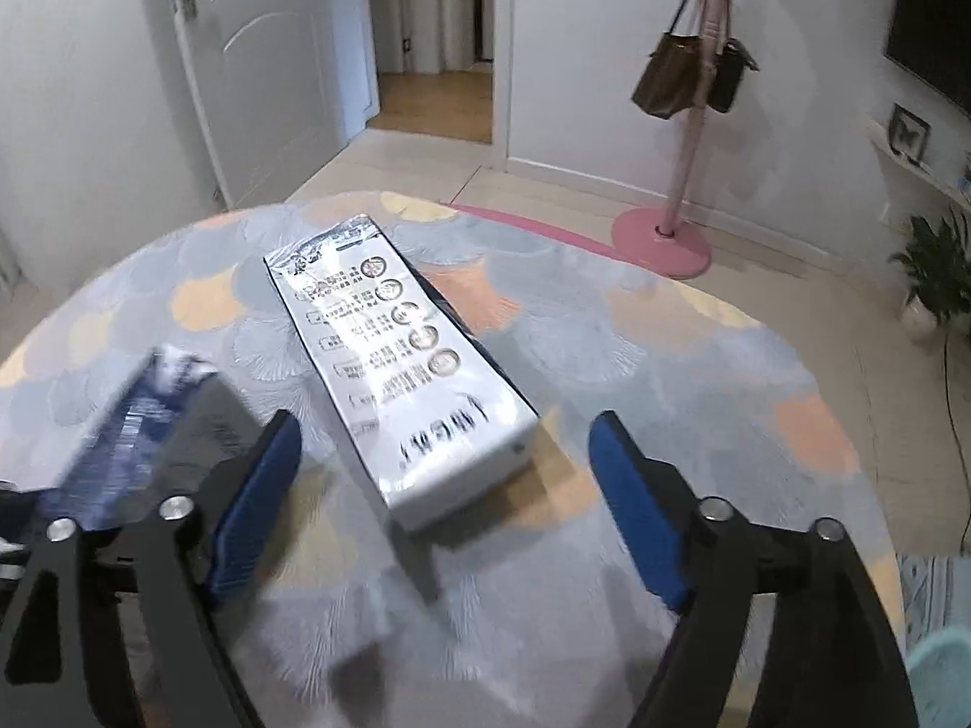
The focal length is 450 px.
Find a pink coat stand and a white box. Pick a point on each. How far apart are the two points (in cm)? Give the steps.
Pink coat stand: pixel (688, 156), depth: about 117.6 cm
White box: pixel (407, 373), depth: about 14.8 cm
Difference across the image: about 89.8 cm
Depth difference = 117.6 - 14.8 = 102.8 cm
Distance = sqrt(difference across the image^2 + depth difference^2) = sqrt(89.8^2 + 102.8^2) = 136.5 cm
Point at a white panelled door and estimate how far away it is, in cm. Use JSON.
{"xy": [249, 27], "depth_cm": 119.1}
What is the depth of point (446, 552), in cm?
13.9
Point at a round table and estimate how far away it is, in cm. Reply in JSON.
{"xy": [703, 380], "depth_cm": 17.7}
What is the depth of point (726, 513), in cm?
6.7
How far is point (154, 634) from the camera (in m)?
0.040
